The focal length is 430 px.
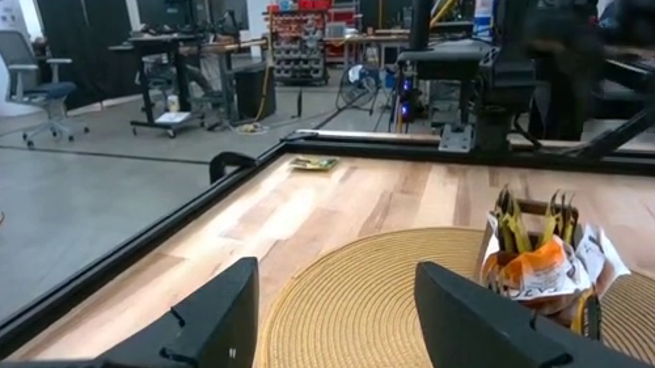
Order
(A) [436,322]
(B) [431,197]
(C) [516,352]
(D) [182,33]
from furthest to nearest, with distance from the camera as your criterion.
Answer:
1. (D) [182,33]
2. (B) [431,197]
3. (A) [436,322]
4. (C) [516,352]

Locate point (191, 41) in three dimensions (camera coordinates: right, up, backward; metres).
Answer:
(-1.264, 1.323, -3.930)

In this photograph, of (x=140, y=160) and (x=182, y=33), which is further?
(x=182, y=33)

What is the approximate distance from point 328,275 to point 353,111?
376.6cm

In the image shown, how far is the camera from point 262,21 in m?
4.92

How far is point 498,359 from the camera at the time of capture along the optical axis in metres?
0.07

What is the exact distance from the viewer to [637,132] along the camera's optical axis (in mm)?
665

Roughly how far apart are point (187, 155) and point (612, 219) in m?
3.04

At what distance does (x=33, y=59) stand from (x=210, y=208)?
4.21 meters

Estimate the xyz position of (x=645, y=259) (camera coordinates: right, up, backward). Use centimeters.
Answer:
(31.8, -7.7, -43.7)

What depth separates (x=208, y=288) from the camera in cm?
8.4

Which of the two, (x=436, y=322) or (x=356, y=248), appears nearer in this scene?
(x=436, y=322)

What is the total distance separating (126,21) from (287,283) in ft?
15.08

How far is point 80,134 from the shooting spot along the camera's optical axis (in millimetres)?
3833

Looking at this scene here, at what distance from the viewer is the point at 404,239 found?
0.47 metres

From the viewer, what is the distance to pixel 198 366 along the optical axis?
0.195 ft

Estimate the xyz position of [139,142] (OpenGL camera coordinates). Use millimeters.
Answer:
(-1593, 353, -3519)

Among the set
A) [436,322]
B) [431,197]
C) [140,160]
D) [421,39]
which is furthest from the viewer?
[140,160]

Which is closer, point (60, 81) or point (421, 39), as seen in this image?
point (421, 39)

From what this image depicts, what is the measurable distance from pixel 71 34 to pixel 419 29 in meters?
4.19

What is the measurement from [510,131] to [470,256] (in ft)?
1.20

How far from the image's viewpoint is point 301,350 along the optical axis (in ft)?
1.03

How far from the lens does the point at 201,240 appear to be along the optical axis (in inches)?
19.16
